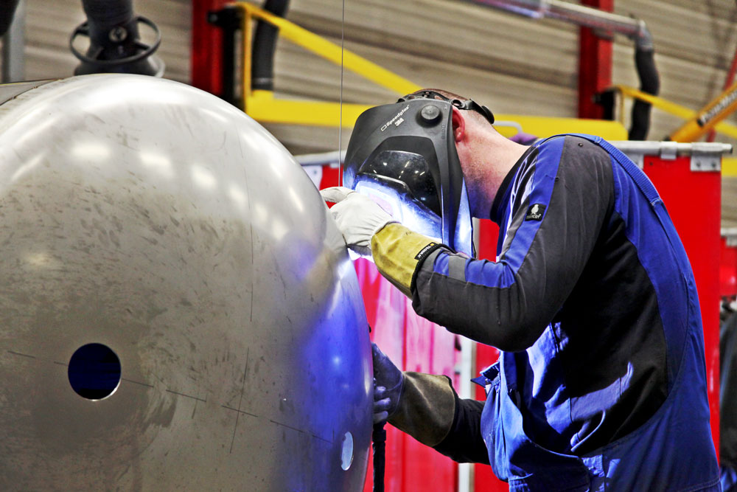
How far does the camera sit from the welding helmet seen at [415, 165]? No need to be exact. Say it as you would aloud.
Seven feet.
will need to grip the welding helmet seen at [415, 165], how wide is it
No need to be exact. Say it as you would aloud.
One foot.
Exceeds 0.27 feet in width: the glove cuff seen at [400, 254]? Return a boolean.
True
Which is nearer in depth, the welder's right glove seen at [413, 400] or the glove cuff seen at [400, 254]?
The glove cuff.
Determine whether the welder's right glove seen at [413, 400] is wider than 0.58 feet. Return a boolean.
False
